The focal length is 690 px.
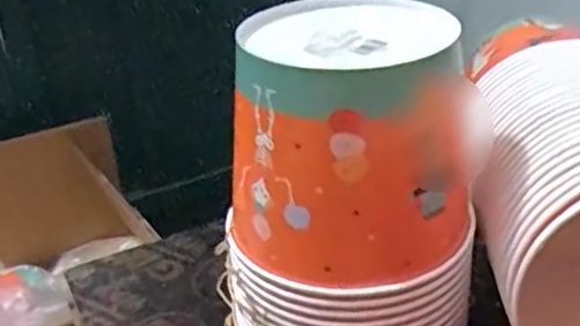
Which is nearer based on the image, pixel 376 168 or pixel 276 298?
pixel 376 168

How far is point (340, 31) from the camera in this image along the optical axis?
1.417 feet

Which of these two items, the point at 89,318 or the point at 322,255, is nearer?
the point at 322,255

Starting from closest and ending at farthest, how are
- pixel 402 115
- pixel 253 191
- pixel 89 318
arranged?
1. pixel 402 115
2. pixel 253 191
3. pixel 89 318

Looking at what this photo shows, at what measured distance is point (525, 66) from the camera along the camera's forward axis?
1.744 ft

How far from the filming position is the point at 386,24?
0.42m

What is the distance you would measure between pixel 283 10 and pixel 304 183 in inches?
5.05

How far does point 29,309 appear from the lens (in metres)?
0.84

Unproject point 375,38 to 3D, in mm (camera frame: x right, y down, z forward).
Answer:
(52, -75, 423)

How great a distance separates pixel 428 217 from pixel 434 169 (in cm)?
3.3

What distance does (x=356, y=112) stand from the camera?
37.0cm

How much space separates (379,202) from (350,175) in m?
0.02

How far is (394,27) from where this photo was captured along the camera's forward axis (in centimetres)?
42.3

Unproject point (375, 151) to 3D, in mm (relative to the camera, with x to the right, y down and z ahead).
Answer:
(47, -6, 378)

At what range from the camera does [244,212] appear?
43.9 cm

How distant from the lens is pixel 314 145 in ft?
1.24

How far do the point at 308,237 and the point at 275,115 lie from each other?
0.250ft

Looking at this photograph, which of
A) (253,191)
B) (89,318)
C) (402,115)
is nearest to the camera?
(402,115)

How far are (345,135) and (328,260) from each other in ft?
0.26

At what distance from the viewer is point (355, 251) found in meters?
0.40

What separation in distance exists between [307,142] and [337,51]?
6.9 cm

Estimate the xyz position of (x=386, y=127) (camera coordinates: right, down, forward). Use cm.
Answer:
(5.2, -1.9, 37.4)
